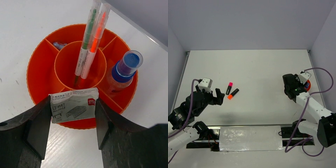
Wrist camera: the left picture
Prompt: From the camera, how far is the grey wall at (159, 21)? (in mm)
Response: 301 mm, roughly.

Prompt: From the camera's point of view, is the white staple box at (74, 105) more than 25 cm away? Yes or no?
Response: no

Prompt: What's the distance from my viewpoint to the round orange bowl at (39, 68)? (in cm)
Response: It's roughly 21.2 cm from the lens.

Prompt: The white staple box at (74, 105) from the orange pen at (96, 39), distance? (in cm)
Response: ~7.8 cm

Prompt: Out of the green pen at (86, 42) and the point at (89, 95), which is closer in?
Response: The point at (89, 95), I think.

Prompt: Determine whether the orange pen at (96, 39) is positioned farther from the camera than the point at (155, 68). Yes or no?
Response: no

